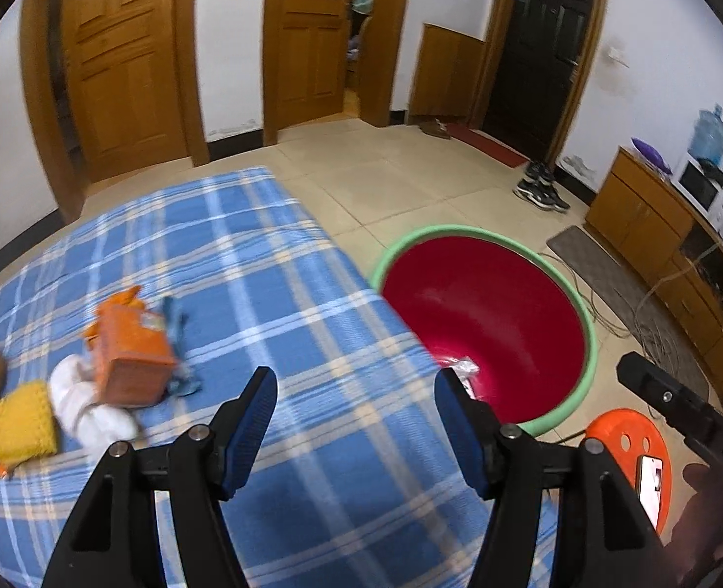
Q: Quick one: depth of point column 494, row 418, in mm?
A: 81 millimeters.
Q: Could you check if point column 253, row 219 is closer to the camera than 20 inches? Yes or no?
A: Yes.
